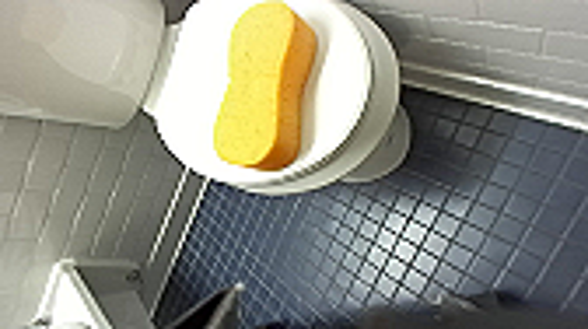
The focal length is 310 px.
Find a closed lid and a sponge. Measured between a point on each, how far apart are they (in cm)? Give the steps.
Closed lid: at (348, 89), depth ≈ 40.4 cm
Sponge: at (257, 82), depth ≈ 41.4 cm
Difference across the image ≈ 12.2 cm
Depth difference = 41.4 − 40.4 = 1.0 cm
Straight-line distance = √(difference across the image² + depth difference²) = √(12.2² + 1.0²) = 12.2 cm
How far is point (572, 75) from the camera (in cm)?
47.5
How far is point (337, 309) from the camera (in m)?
0.843
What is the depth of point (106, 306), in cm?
106.9
